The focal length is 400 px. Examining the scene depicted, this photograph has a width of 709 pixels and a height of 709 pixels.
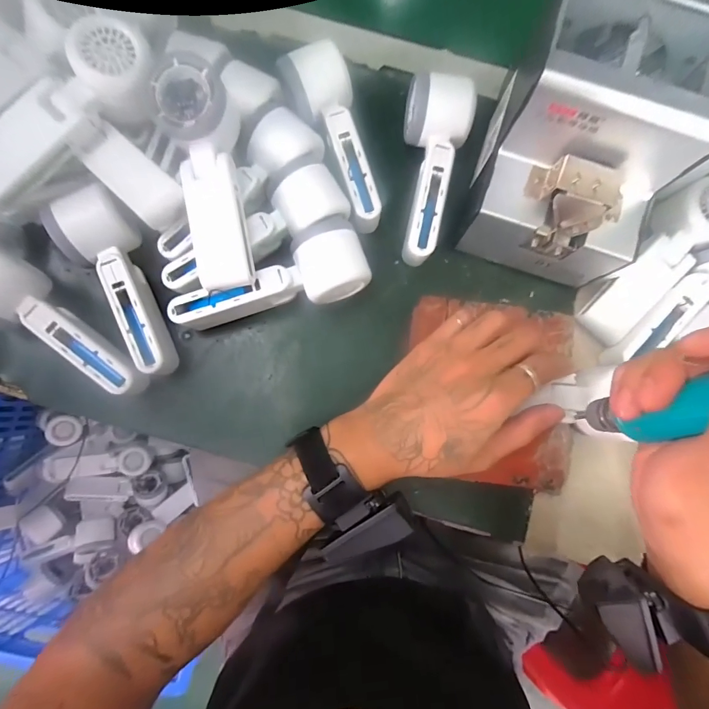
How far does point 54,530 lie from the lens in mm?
687

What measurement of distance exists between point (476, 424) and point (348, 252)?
0.175m

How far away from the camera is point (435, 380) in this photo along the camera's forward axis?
276 mm

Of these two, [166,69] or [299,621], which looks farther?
[299,621]

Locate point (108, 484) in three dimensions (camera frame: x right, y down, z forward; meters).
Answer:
(-0.438, 0.231, 0.714)

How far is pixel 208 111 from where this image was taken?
0.956 feet

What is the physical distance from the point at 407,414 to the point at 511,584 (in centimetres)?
34.2

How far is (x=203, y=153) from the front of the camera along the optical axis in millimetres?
306

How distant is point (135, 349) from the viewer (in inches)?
12.51

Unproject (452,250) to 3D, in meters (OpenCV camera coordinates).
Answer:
(0.091, -0.097, 0.376)

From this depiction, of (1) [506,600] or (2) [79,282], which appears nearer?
(2) [79,282]

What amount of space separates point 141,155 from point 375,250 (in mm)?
204

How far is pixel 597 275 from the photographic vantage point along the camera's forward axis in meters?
0.337

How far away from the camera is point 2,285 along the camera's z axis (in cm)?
30.7

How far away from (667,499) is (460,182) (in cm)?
30.3

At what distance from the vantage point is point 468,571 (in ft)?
1.549

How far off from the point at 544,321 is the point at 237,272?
0.249 m

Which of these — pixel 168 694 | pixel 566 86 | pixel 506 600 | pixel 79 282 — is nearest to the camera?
pixel 566 86

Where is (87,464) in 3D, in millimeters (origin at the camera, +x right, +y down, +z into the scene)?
(-463, 191, 695)

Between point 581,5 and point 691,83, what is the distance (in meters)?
0.097

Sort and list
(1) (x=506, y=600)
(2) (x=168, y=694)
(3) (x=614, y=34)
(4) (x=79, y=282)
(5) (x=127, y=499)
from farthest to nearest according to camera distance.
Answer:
(5) (x=127, y=499) → (2) (x=168, y=694) → (1) (x=506, y=600) → (4) (x=79, y=282) → (3) (x=614, y=34)

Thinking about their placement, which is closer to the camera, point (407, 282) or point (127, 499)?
point (407, 282)

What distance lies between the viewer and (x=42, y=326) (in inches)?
12.18
